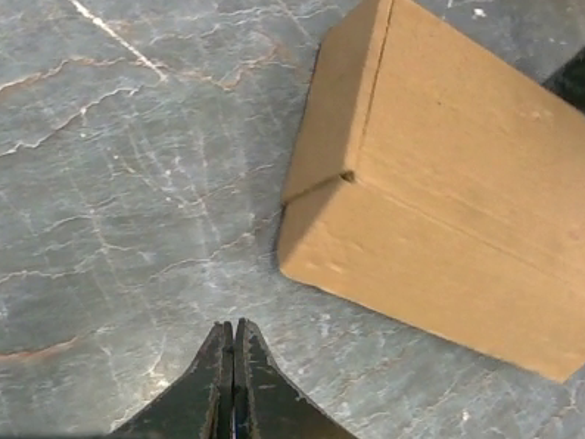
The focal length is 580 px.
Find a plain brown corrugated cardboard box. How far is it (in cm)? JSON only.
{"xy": [457, 202], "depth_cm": 23.5}
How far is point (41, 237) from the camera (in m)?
0.21
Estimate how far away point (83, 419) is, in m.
0.21
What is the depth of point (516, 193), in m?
0.25
